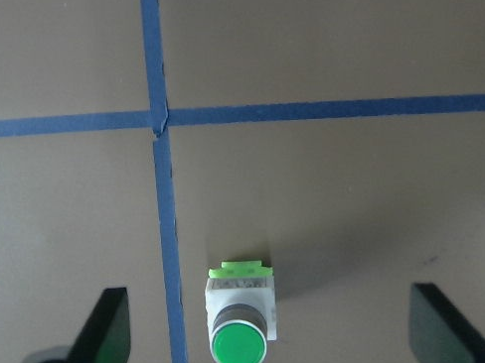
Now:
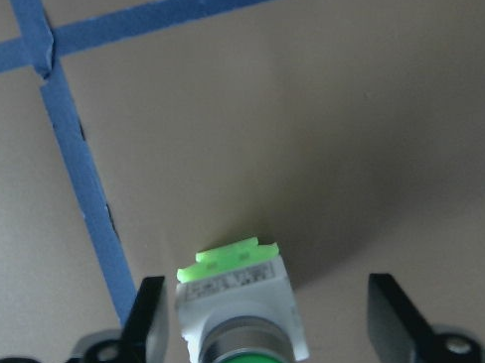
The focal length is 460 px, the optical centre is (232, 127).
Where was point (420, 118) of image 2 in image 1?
[380, 210]
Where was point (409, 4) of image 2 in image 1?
[386, 139]
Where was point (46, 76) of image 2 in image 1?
[158, 136]
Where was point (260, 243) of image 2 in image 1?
[263, 265]
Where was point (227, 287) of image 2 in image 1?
[237, 286]
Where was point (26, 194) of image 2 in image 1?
[129, 202]
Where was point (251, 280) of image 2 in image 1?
[252, 285]
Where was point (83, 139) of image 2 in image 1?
[171, 176]
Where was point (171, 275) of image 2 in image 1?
[205, 271]
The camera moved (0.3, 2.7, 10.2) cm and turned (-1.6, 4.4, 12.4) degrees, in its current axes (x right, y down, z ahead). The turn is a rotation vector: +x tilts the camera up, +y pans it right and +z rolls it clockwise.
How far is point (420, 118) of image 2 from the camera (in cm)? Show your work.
Match in image 1: (380, 210)
Lens distortion: small
Corrected for the turn = (380, 210) rotated by (1.6, -4.4, -12.4) degrees = (354, 166)
Shift in x = 354 − 420 = -66 px
Pixels from centre = 354 − 232 = 122 px
Depth = (focal length × move right − pixels from centre × move ahead) ÷ shift = (460 × 0.3 − 122 × 10.2) ÷ (-66) = (138 − 1244.4) ÷ (-66) = -1106.4 ÷ (-66) = 16.8 cm
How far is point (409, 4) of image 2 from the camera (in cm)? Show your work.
Match in image 1: (386, 139)
Lens distortion: small
Corrected for the turn = (386, 139) rotated by (1.6, -4.4, -12.4) degrees = (346, 97)
Shift in y = 97 − 4 = 93 px
Pixels from centre = 97 − 127 = -30 px
Depth = (focal length × move down − pixels from centre × move ahead) ÷ shift = (460 × 2.7 − (-30) × 10.2) ÷ 93 = (1242 − (-306)) ÷ 93 = 1548 ÷ 93 = 16.6 cm
